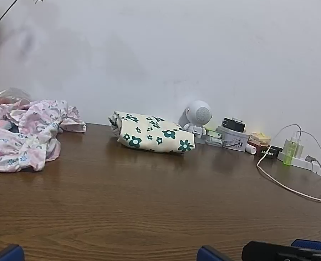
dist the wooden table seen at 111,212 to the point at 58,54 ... 57.5 cm
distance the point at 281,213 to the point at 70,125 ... 47.5 cm
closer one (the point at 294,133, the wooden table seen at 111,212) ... the wooden table seen at 111,212
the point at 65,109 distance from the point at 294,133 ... 101.2 cm
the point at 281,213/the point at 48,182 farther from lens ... the point at 281,213
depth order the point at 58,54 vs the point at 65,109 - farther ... the point at 58,54
